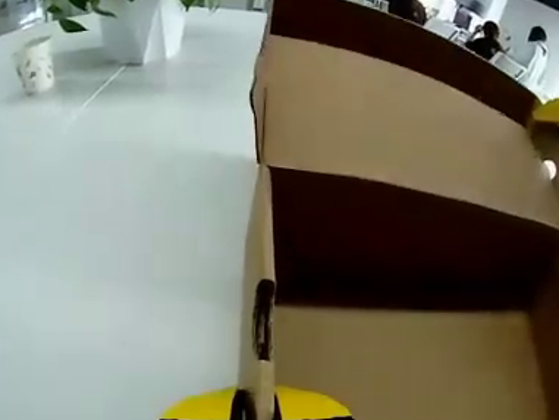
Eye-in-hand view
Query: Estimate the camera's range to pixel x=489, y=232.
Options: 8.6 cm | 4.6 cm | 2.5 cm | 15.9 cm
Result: 15.9 cm
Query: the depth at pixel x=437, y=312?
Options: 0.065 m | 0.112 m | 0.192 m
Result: 0.192 m
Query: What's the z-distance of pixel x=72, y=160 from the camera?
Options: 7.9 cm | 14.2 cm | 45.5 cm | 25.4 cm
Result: 25.4 cm
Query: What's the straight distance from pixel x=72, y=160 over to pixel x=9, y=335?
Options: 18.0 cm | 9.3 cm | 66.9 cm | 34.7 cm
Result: 18.0 cm
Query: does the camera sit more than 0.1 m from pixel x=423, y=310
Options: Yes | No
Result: Yes
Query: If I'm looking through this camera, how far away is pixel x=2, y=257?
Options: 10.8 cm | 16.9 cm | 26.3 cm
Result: 16.9 cm
